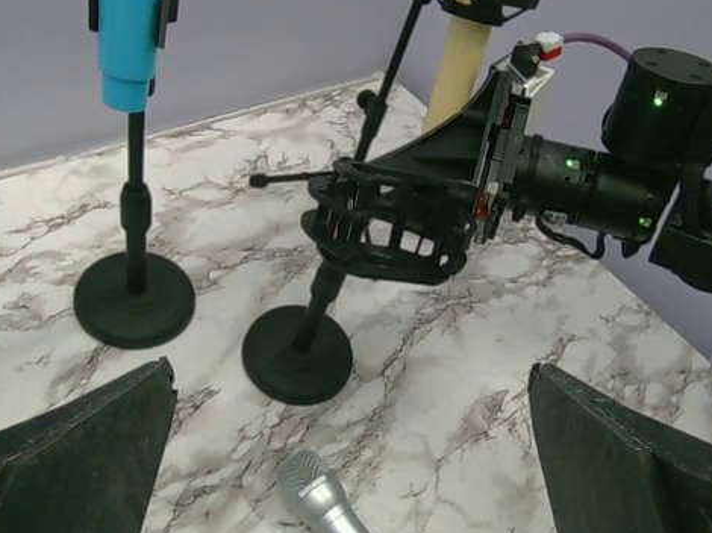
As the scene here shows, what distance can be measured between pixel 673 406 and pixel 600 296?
6.64 inches

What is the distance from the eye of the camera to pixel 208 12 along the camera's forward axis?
27.22 inches

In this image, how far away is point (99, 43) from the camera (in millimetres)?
344

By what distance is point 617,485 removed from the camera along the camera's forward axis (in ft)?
0.305

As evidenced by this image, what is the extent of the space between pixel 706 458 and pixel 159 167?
70.1 cm

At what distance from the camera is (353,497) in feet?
1.686

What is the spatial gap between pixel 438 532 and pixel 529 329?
0.941ft

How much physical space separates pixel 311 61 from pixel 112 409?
2.670ft

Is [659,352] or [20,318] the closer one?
[20,318]

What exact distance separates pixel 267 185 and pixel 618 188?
0.445m

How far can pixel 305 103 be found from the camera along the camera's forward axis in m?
0.873

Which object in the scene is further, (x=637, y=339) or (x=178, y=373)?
(x=637, y=339)

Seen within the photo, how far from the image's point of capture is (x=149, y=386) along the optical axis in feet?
0.443

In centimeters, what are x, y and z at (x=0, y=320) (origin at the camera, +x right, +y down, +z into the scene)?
(-31.6, 4.8, 53.1)

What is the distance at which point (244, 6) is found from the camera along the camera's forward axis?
72.1 centimetres

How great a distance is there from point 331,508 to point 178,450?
0.141 metres

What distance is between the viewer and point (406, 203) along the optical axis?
38.1 cm

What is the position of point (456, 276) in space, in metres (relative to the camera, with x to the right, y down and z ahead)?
(0.125, 0.013, 0.733)

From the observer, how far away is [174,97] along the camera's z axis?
742mm

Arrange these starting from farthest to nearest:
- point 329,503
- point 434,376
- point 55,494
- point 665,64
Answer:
point 434,376, point 329,503, point 665,64, point 55,494

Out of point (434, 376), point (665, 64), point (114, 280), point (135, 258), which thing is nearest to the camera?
point (665, 64)

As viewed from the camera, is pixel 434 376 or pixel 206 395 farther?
pixel 434 376

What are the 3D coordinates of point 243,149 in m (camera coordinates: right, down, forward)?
(-0.143, -0.149, 0.771)
